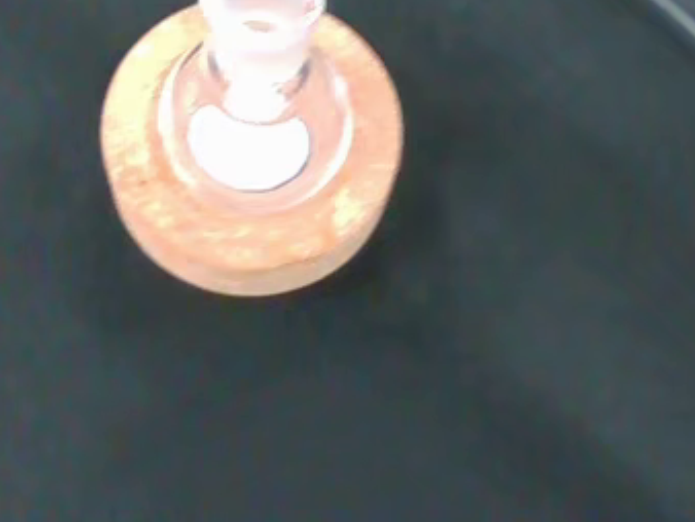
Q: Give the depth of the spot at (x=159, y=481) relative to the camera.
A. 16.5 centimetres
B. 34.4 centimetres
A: B. 34.4 centimetres
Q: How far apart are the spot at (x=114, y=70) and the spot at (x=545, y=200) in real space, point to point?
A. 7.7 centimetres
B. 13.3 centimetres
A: B. 13.3 centimetres
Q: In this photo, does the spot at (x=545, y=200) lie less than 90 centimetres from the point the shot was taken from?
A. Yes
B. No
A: A. Yes
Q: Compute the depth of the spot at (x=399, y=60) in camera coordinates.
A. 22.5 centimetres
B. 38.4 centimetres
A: B. 38.4 centimetres
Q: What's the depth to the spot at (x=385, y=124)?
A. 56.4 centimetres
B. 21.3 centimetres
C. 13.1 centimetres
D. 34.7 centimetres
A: D. 34.7 centimetres
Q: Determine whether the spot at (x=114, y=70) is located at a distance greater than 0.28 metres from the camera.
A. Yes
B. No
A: A. Yes
